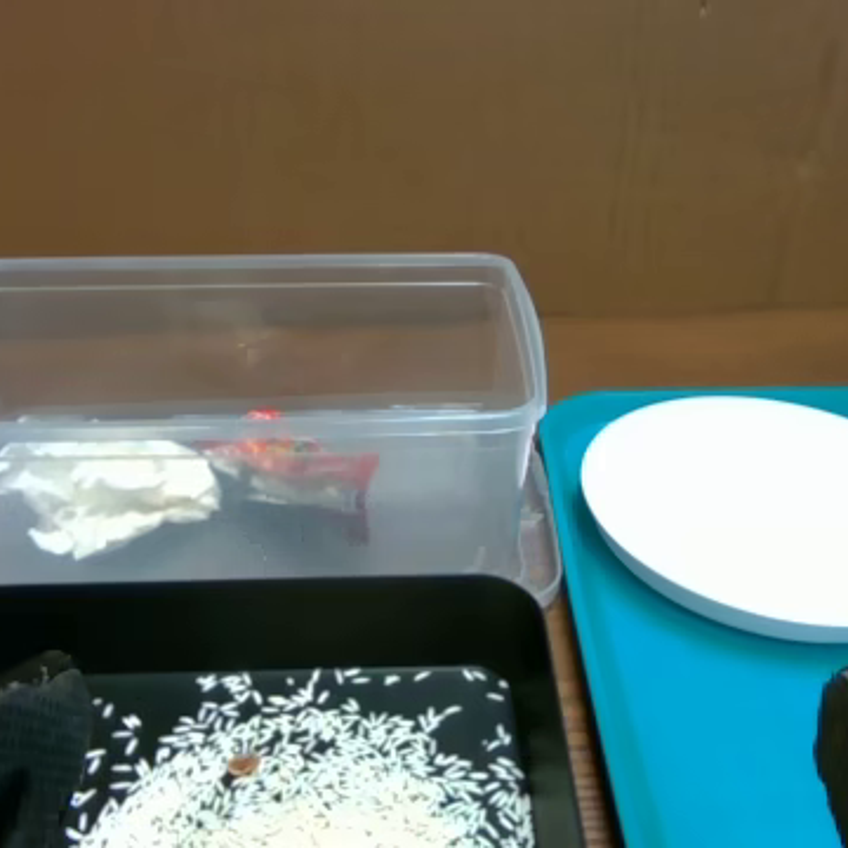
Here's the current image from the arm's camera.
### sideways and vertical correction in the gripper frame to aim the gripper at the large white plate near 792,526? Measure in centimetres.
right by 16.6 cm and down by 13.8 cm

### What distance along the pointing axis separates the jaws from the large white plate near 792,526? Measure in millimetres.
246 mm

